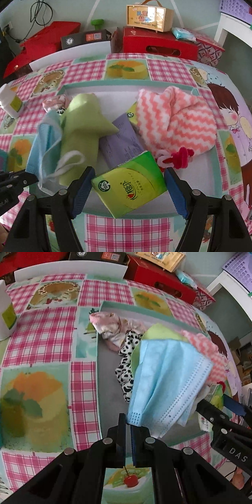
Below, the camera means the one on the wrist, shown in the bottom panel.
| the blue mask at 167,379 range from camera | 10.2 cm. |
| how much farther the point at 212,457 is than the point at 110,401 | 2.6 cm. |
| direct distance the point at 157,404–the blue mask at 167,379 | 2.3 cm. |
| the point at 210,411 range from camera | 11.1 cm. |
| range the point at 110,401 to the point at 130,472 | 10.2 cm. |
